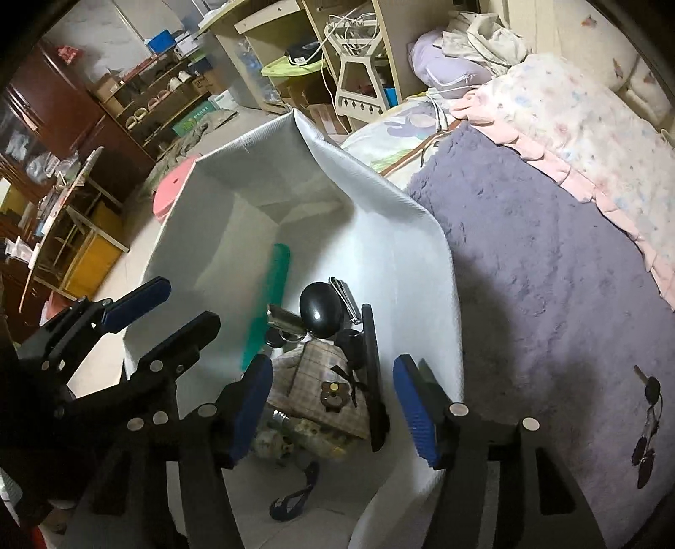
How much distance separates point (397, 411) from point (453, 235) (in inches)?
7.45

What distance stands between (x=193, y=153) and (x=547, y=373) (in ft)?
6.080

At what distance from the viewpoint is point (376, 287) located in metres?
0.251

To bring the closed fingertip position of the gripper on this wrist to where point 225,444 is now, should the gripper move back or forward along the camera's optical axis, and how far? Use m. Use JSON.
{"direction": "back", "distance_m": 0.067}

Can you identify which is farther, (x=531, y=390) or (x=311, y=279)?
(x=311, y=279)

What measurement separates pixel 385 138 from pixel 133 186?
1975 millimetres

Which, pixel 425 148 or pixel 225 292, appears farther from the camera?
pixel 425 148

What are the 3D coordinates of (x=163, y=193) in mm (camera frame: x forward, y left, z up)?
(697, 584, 342)

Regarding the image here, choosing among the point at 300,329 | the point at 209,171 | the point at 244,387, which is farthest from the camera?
the point at 300,329

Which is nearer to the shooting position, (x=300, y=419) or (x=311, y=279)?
(x=300, y=419)

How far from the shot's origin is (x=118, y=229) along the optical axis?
117.5cm

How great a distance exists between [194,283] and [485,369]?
0.292 m

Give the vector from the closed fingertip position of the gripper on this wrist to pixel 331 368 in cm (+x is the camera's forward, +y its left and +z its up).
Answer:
(7.8, 0.3, -2.5)

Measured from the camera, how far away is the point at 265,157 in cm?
19.9

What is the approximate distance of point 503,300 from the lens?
0.218 meters

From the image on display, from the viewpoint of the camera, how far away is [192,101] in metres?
1.343

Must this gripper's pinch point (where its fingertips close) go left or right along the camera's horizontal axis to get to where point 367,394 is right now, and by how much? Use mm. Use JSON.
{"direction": "right", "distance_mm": 28}

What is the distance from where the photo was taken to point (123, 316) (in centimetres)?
12.0

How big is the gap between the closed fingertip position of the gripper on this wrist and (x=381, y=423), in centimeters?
11.1

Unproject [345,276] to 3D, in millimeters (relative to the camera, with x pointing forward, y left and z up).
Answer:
(278, -12, 18)

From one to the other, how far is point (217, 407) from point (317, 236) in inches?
10.17

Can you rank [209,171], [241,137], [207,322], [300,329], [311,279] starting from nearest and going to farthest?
[207,322] < [241,137] < [209,171] < [300,329] < [311,279]

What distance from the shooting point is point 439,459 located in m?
0.061

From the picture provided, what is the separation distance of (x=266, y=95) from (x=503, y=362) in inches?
56.35

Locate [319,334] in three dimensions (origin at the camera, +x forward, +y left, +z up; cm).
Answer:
(25.3, 1.4, -4.0)

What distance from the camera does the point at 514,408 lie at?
0.179 metres

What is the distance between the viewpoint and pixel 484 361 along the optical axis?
0.205m
